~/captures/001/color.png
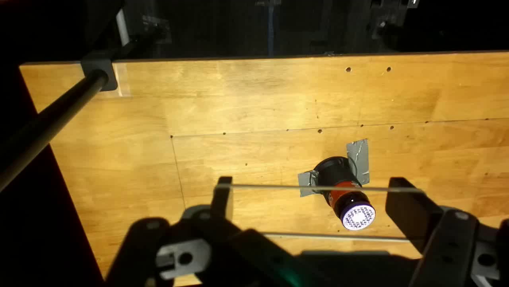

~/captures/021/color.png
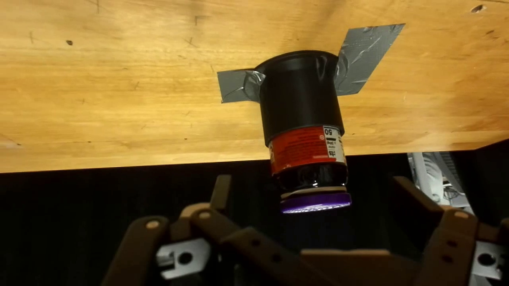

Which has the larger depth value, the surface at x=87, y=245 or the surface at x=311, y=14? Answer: The surface at x=87, y=245
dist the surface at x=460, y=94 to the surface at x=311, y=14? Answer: 31.9 cm
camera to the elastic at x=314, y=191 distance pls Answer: 25.4 cm
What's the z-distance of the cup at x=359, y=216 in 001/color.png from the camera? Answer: 54.8 cm
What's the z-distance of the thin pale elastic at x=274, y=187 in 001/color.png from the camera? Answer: 64.7 cm
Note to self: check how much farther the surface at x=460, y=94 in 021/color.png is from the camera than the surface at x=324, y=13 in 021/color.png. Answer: 19.3 cm
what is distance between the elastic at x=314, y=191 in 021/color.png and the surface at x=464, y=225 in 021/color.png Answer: 14.9 cm
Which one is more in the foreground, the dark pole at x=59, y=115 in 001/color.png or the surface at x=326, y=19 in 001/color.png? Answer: The dark pole at x=59, y=115 in 001/color.png
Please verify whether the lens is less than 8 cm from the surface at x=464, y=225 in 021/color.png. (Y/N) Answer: N
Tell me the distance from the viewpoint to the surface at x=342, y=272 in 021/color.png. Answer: 8.7 cm
